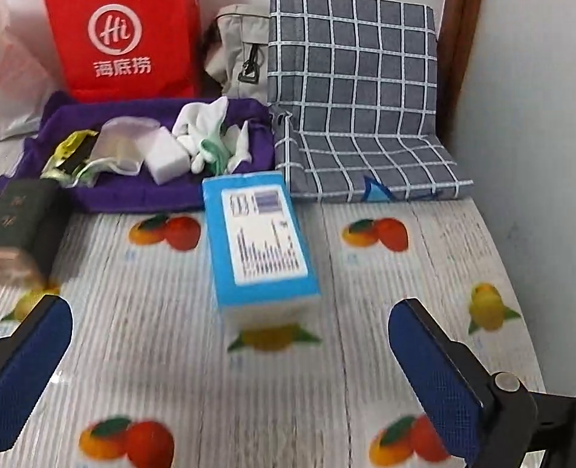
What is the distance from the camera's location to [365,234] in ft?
1.417

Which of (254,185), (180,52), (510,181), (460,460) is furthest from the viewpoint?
(510,181)

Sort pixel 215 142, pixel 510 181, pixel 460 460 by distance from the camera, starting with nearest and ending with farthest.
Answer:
pixel 460 460, pixel 215 142, pixel 510 181

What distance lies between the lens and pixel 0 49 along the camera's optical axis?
15.05 inches

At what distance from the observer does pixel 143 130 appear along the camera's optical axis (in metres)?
0.475

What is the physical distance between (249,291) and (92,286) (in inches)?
7.07

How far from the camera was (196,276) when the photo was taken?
1.245ft

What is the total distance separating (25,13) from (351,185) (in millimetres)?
656

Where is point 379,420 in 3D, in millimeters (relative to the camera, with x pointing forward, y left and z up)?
(296, -85, -166)

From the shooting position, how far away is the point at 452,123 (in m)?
0.722

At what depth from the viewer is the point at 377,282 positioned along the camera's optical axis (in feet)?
1.296

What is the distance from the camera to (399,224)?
1.464ft

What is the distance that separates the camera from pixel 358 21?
1.549 ft

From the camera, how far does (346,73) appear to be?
49.3 cm

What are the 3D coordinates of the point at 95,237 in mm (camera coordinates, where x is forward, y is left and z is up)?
(394, 222, -9)

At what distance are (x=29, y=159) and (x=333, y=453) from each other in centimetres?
51.4

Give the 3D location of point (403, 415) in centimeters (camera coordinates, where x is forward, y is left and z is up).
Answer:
(29.9, -10.9, -16.5)

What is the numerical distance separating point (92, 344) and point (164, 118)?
1.213ft

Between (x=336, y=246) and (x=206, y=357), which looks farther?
(x=336, y=246)

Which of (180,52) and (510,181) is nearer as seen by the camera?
(180,52)

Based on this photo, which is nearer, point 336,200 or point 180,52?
point 336,200

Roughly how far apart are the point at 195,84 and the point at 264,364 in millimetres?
443

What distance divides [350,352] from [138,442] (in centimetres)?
20.5
